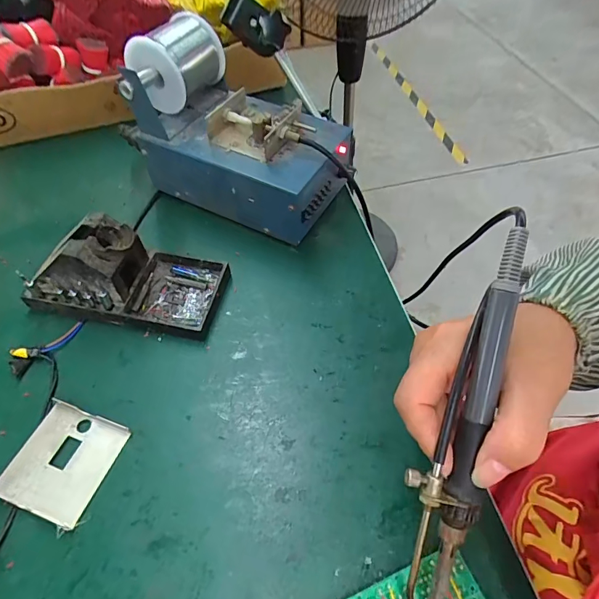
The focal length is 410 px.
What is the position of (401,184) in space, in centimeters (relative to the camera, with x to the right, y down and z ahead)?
(45.6, -51.4, 185.5)

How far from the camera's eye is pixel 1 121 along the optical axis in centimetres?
50.4

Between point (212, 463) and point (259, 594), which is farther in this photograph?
point (212, 463)

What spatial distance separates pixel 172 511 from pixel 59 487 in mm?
79

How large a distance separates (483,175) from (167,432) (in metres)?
1.970

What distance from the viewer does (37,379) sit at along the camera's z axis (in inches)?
12.98

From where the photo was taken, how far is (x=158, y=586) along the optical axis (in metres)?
0.249

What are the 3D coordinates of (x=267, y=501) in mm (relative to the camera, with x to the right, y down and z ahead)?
(-21, 135, 277)

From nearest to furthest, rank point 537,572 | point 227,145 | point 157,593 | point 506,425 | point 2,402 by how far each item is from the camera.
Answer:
point 506,425, point 157,593, point 537,572, point 2,402, point 227,145

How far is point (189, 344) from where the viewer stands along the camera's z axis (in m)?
0.348

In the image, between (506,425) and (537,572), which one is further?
(537,572)

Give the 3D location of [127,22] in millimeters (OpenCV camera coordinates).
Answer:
(-228, -368, 551)

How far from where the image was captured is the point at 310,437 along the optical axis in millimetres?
301

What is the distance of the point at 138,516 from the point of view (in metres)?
0.272

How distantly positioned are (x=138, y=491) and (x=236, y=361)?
114 mm

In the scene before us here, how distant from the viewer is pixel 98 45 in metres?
0.536

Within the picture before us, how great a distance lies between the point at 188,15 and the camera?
0.426m

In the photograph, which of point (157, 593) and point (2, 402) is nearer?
point (157, 593)

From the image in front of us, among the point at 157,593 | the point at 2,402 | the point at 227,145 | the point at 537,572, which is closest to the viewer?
the point at 157,593

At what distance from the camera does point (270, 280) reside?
1.262 ft

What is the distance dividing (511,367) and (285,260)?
9.58 inches

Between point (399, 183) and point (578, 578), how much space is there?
5.767 ft

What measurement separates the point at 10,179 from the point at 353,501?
518 mm
